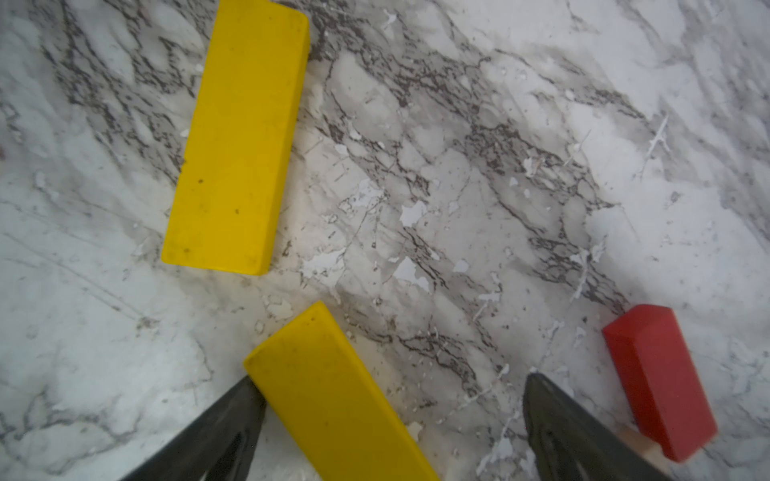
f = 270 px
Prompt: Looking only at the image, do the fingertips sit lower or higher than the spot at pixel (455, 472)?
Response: The fingertips are higher in the image.

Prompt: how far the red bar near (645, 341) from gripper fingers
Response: Looks like 12 centimeters.

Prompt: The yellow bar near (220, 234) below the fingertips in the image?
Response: No.

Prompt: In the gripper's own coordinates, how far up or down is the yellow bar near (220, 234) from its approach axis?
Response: It's 5 centimeters up.

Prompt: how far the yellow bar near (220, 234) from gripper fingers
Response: Looks like 8 centimeters.

